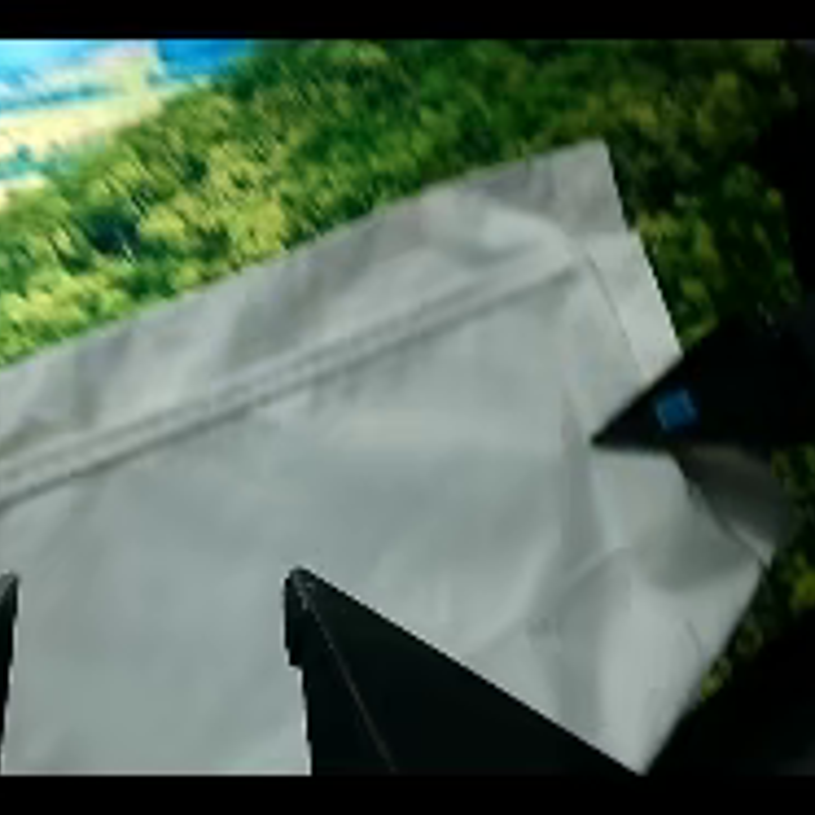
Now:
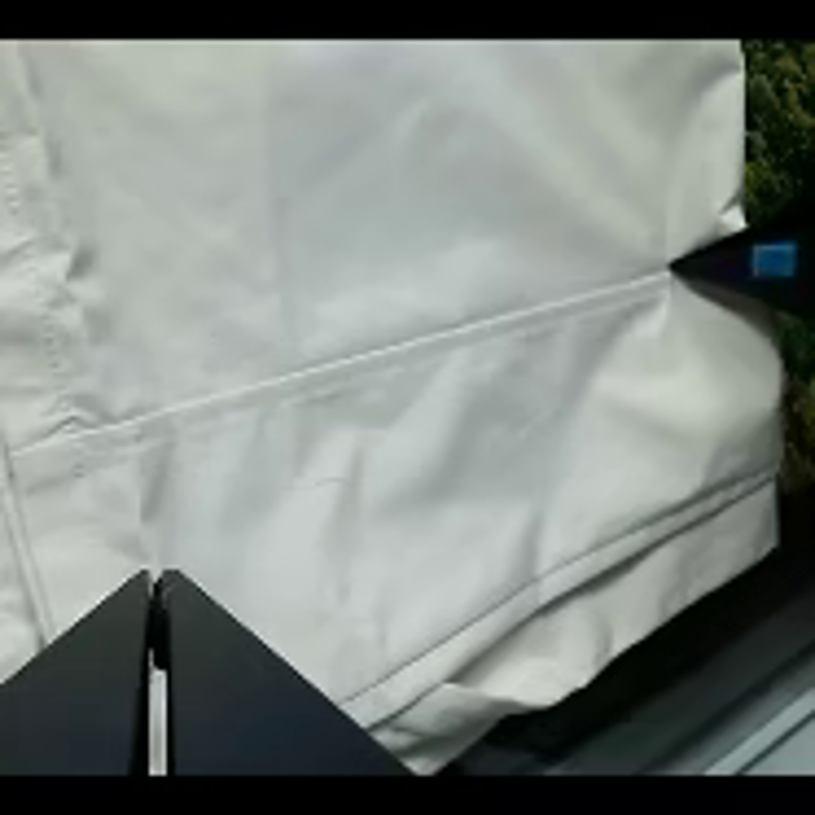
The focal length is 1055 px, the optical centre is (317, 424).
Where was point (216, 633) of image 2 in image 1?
on the gripper
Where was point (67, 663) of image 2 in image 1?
on the gripper
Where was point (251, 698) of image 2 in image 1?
on the gripper
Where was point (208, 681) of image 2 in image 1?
on the gripper
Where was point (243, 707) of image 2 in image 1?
on the gripper
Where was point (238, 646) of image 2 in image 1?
on the gripper
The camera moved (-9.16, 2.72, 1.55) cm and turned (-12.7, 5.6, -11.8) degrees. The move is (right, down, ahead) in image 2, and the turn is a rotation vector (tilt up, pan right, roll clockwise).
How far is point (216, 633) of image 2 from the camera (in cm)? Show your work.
Same point in image 1: it moves with the camera, so can't triangulate
Depth by eye ≈ 13.6 cm
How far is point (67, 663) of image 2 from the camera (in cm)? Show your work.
Same point in image 1: it moves with the camera, so can't triangulate
Depth by eye ≈ 12.5 cm
